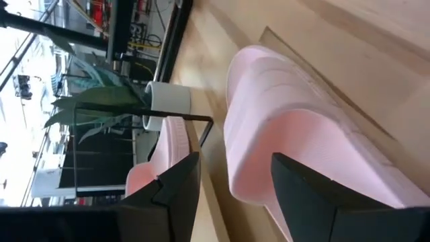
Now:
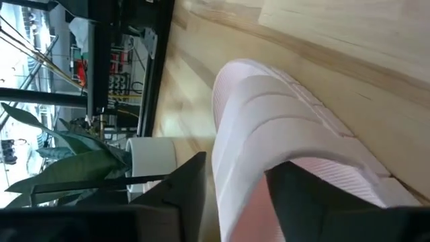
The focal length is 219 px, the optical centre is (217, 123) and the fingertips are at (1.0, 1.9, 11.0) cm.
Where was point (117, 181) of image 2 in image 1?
[142, 111]
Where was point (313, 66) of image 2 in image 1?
[330, 26]
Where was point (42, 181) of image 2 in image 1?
[82, 100]
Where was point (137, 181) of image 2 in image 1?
[157, 114]
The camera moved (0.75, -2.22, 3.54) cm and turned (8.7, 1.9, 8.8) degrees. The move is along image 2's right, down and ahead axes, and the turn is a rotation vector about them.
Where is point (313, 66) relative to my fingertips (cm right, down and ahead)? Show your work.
Same point in image 1: (330, 26)
Lens distortion: small
Without the rotation = (330, 26) rotated by (-8.7, -1.9, -8.8) degrees = (302, 50)
Shift in y = 50 - 66 = -16 px
Pixels from centre = 50 - 123 = -73 px
Depth = (focal length · move down - pixels from centre · move ahead) / shift = (219 · (-2.22) - (-73) · 3.54) / (-16) = (-486.18 - (-258.42)) / (-16) = -227.76 / (-16) = 14.2 cm
Right of the camera = (x - centre x) · depth / focal length = (313 - 217) · 14.2 / 219 = 6.2 cm
Down from the camera = (y - centre y) · depth / focal length = (66 - 123) · 14.2 / 219 = -3.7 cm
Offset = (right, down, depth) - fingertips = (6.2, -3.7, 14.2) - (1.0, 1.9, 11.0) = (5.2, -5.6, 3.2) cm
Between the fingers? no
